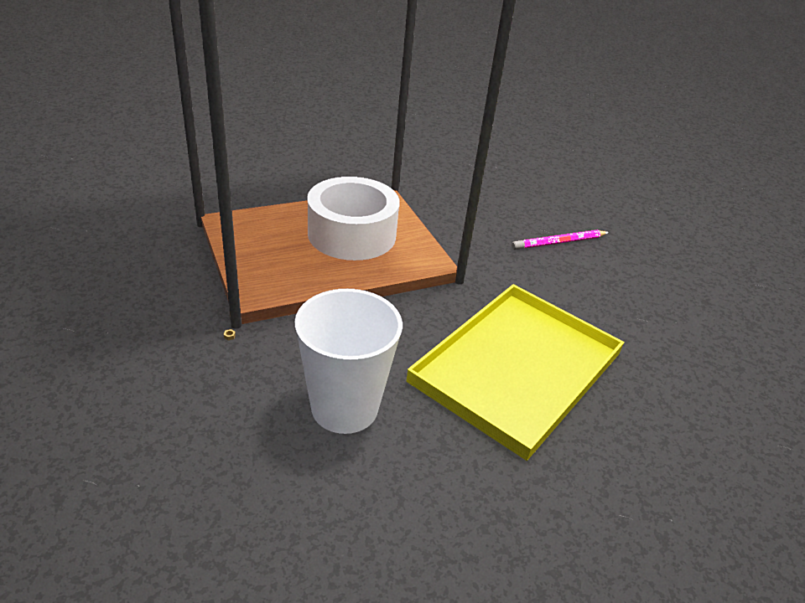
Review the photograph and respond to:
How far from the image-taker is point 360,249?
2.373 ft

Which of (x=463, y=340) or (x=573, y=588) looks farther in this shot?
(x=463, y=340)

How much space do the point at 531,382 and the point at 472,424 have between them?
3.21 inches

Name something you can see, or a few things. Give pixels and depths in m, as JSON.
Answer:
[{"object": "tray", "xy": [516, 368], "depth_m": 0.635}]

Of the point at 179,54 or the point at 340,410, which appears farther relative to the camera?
the point at 179,54

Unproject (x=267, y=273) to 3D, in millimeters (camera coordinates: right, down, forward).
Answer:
(-144, -30, 699)

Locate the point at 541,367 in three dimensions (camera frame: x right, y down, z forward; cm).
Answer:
(13.5, 6.4, 64.0)

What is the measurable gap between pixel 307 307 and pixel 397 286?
19.2cm

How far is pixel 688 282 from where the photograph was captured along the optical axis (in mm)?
781

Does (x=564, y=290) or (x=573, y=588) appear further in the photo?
(x=564, y=290)

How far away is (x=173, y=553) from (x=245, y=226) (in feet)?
1.322

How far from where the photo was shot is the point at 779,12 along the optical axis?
1.898m

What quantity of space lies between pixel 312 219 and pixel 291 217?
0.072m

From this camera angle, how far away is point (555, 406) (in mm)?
600

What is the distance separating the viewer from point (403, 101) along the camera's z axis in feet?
2.576

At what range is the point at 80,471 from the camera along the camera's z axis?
0.506 metres

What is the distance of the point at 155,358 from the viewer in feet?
1.990

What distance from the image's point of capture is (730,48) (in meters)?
1.567
